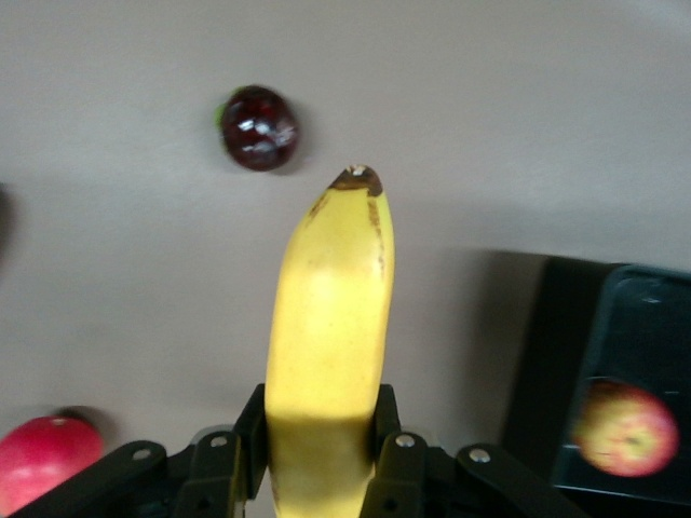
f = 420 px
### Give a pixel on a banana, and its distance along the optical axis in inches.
(329, 313), 4.9 in

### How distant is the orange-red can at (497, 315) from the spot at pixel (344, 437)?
not in frame

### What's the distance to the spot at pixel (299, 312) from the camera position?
5.0 in

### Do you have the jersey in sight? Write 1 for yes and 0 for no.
0

